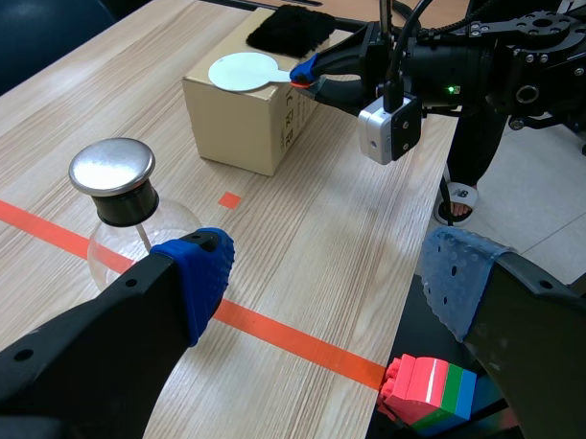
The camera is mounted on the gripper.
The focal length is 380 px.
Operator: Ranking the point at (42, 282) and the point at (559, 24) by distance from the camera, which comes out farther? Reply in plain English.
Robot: Between the point at (42, 282) and the point at (559, 24), the more distant from the lens is the point at (42, 282).
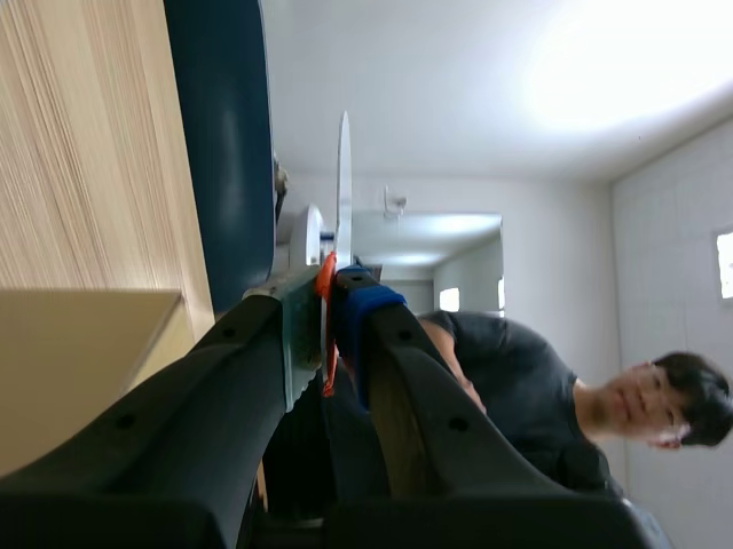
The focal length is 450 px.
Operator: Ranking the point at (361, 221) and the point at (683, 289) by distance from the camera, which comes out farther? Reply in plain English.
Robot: Between the point at (361, 221) and the point at (683, 289), the more distant from the lens is the point at (361, 221).
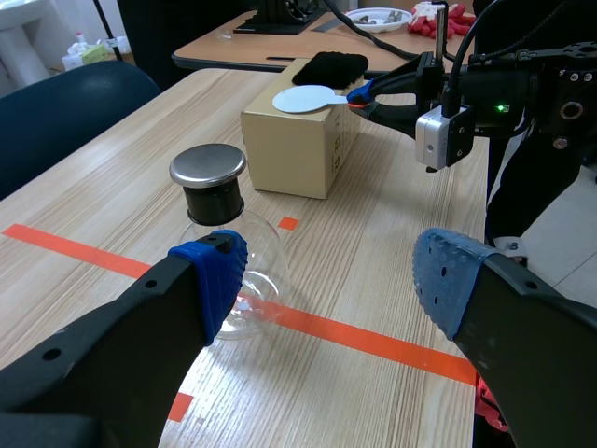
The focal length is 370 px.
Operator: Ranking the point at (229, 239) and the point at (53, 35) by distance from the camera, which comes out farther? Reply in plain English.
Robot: Between the point at (229, 239) and the point at (53, 35), the more distant from the lens is the point at (53, 35).
